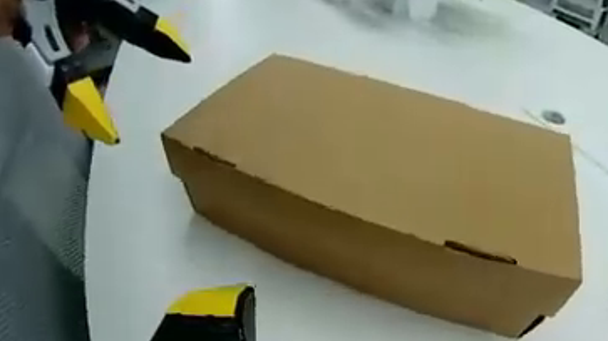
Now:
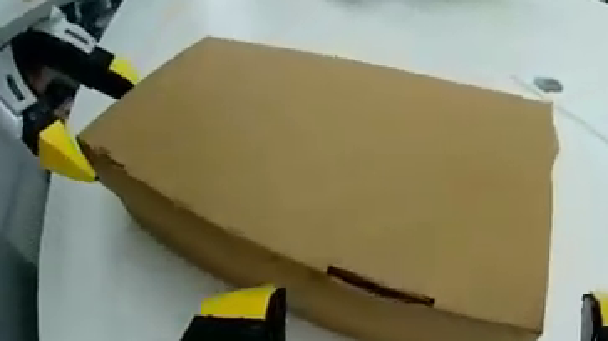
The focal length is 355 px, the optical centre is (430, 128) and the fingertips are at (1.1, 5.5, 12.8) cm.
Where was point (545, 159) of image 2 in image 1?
[566, 172]
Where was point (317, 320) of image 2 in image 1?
[374, 292]
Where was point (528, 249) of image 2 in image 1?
[566, 232]
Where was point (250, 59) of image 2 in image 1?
[305, 75]
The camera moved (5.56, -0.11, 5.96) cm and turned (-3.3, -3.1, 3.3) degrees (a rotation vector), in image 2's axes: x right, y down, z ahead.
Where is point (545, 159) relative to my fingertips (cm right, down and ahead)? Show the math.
In image 1: (566, 172)
Lens distortion: too large to triangulate
Depth: about 17.9 cm
Right of the camera: about 6.0 cm
Down from the camera: about 1.7 cm
Offset = (right, down, depth) - fingertips = (6.0, 1.7, 17.9) - (1.1, 5.5, 12.8) = (4.9, -3.8, 5.1) cm
Between the fingers? no
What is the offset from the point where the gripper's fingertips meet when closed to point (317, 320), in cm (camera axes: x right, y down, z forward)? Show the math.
In image 1: (374, 292)
Lens distortion: too large to triangulate
Depth: about 16.9 cm
Right of the camera: about -6.3 cm
Down from the camera: about 10.7 cm
Offset = (right, down, depth) - fingertips = (-6.3, 10.7, 16.9) - (1.1, 5.5, 12.8) = (-7.4, 5.2, 4.1) cm
Between the fingers? no
